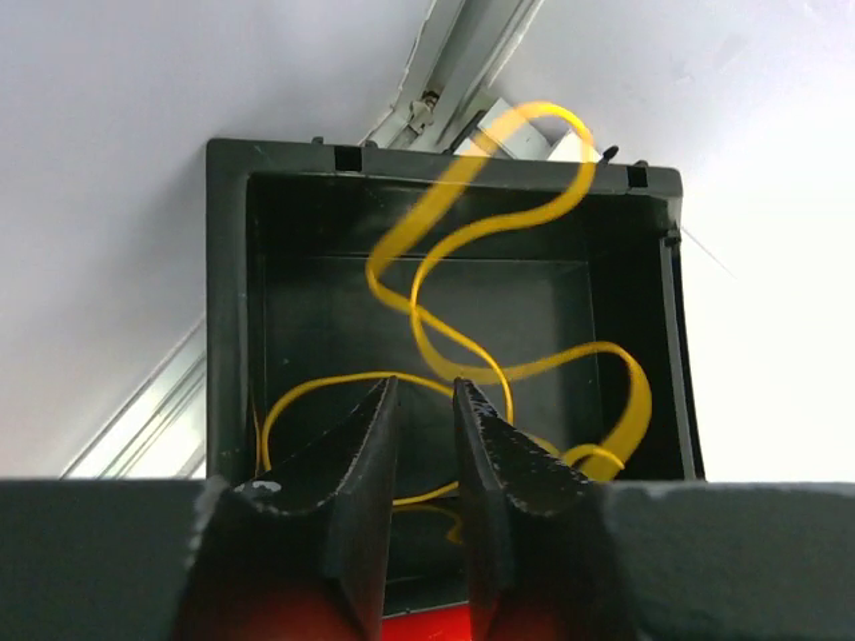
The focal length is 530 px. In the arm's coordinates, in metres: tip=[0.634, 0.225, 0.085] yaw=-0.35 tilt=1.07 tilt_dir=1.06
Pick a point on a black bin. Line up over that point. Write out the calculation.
Black bin: pixel (227, 334)
Where the gripper would land: (382, 395)
Error right in the image ≈ -0.053 m
Error up in the image ≈ 0.012 m
Image right, in the arm's axes = (cos(yaw), sin(yaw)) = (cos(-0.35), sin(-0.35)) = (0.939, -0.343)
Image up, in the arm's axes = (-sin(yaw), cos(yaw)) = (0.343, 0.939)
Move = error right × image right + error up × image up = -0.053 × (0.939, -0.343) + 0.012 × (0.343, 0.939) = (-0.046, 0.029) m
New position = tip + move = (0.634, 0.225) + (-0.046, 0.029) = (0.588, 0.254) m
Distance to move = √((-0.046)² + 0.029²) = 0.054 m
Lined up already (within 0.02 m)? 0.054 ≥ 0.02, so no
